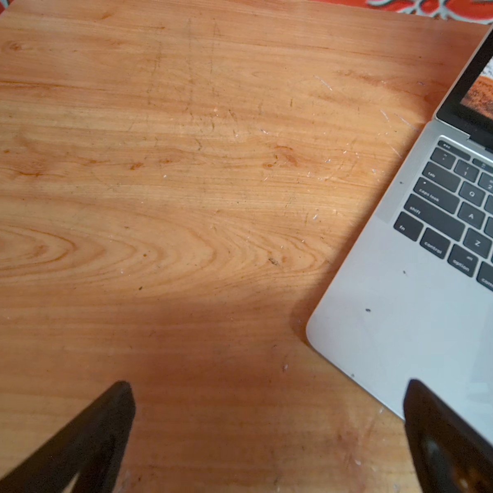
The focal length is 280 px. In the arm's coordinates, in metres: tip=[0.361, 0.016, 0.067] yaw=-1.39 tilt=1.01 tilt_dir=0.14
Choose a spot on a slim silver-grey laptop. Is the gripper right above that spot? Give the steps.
Slim silver-grey laptop: pixel (488, 295)
Where the gripper would land: (257, 401)
Gap right in the picture: about 0.139 m
Gap up in the picture: about 0.053 m
Picture right, in the arm's axes = (cos(yaw), sin(yaw)) = (cos(-1.39), sin(-1.39)) = (0.180, -0.984)
Picture up, in the arm's axes = (-sin(yaw), cos(yaw)) = (0.984, 0.180)
Move = gap right * picture right + gap up * picture up = 0.139 * (0.180, -0.984) + 0.053 * (0.984, 0.180) = (0.077, -0.127) m
Goal = tip + move = (0.361, 0.016) + (0.077, -0.127) = (0.438, -0.111) m
Distance to move = sqrt(0.077^2 + (-0.127)^2) = 0.149 m
Lined up (within 0.02 m)? 0.149 >= 0.02, so no
